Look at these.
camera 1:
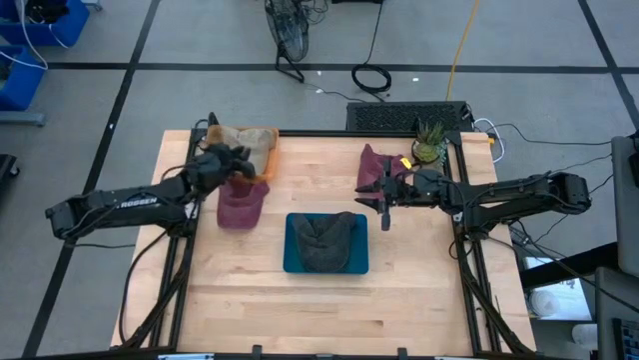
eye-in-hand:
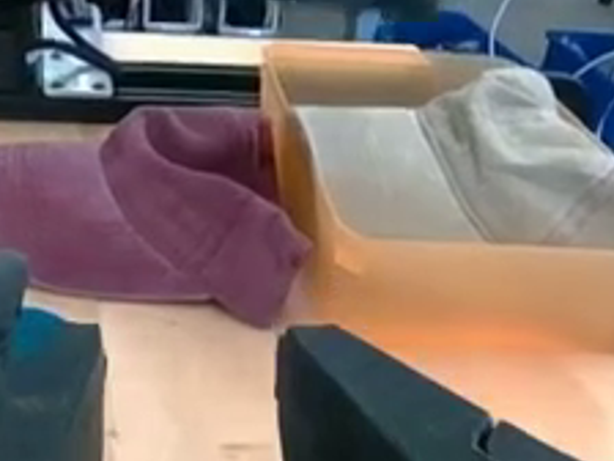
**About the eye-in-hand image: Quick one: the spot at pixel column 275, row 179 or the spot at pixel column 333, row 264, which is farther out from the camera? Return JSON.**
{"answer": "spot at pixel column 275, row 179"}

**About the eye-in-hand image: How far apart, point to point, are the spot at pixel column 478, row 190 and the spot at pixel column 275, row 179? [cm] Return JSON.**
{"answer_cm": 11.5}

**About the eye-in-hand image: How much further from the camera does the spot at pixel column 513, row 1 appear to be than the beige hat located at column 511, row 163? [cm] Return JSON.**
{"answer_cm": 306.8}

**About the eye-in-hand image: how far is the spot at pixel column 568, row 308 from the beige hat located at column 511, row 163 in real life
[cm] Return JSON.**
{"answer_cm": 8.5}

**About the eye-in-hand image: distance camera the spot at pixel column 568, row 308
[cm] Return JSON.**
{"answer_cm": 48.3}

